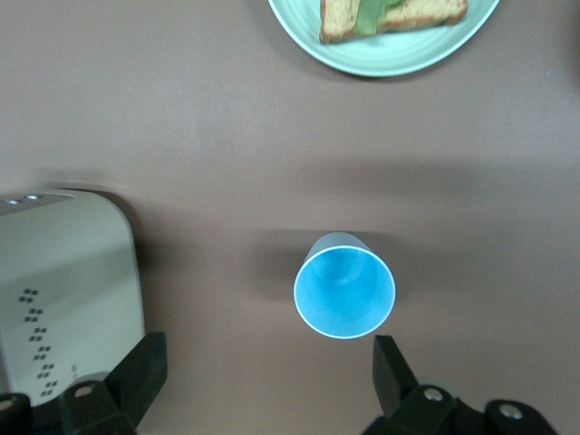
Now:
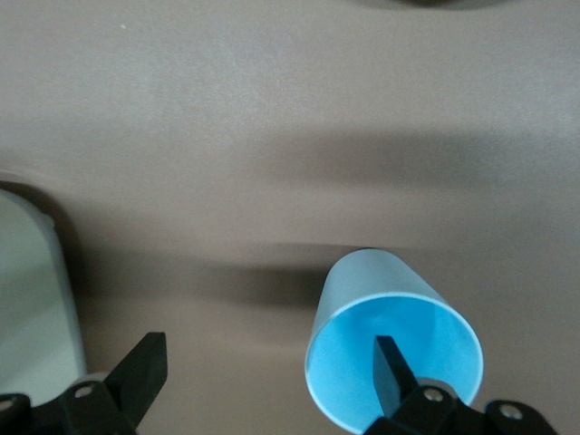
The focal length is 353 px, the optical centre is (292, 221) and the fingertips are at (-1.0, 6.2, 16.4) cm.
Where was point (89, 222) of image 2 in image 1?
[151, 217]
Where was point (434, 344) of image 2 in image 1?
[376, 289]
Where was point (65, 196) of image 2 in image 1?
[136, 199]
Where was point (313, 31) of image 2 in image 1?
[299, 95]
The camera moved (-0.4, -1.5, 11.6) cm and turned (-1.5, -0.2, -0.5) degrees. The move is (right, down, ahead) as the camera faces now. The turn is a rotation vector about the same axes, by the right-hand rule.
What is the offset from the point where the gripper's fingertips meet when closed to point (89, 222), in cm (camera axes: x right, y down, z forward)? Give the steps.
Match in image 1: (151, 217)
Lens distortion: small
Corrected for the turn = (151, 217) rotated by (1.5, 0.2, 0.5) degrees = (152, 207)
Shift in x = 152 - 89 = 63 px
Pixels from centre = 152 - 292 = -140 px
Depth = (focal length × move right - pixels from centre × move ahead) / shift = (353 × (-0.4) - (-140) × 11.6) / 63 = (-141.2 - (-1624)) / 63 = 1482.8 / 63 = 23.5 cm
Right of the camera ≈ -13.7 cm
Down from the camera ≈ 0.1 cm
From the fingertips = (right, down, depth) - fingertips = (-13.7, 0.1, 23.5) - (-1.0, 6.2, 16.4) = (-12.7, -6.1, 7.1) cm
If I closed now, would that point be between the fingertips? no
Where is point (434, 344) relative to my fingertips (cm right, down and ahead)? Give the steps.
Match in image 1: (376, 289)
Lens distortion: small
Corrected for the turn = (376, 289) rotated by (1.5, 0.2, 0.5) degrees = (376, 280)
Shift in y = 280 - 344 = -64 px
Pixels from centre = 280 - 221 = 59 px
Depth = (focal length × move down - pixels from centre × move ahead) / shift = (353 × (-1.5) - 59 × 11.6) / (-64) = (-529.5 - 684.4) / (-64) = -1213.9 / (-64) = 19.0 cm
Right of the camera ≈ 7.7 cm
Down from the camera ≈ 6.7 cm
From the fingertips = (right, down, depth) - fingertips = (7.7, 6.7, 19.0) - (-1.0, 6.2, 16.4) = (8.7, 0.5, 2.6) cm
If I closed now, would that point be between the fingertips? no
